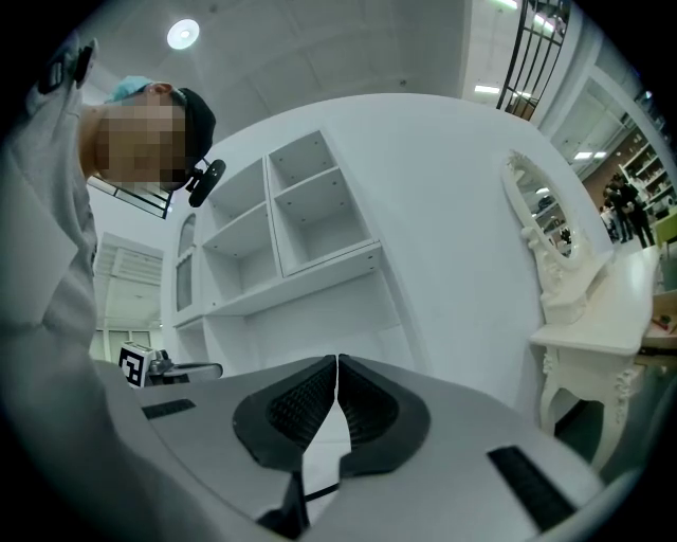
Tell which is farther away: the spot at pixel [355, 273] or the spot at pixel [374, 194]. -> spot at pixel [374, 194]
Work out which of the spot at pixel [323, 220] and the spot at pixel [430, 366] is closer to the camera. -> spot at pixel [430, 366]
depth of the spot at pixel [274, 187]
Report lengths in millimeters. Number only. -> 558
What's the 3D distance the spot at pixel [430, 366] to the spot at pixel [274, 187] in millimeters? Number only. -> 766
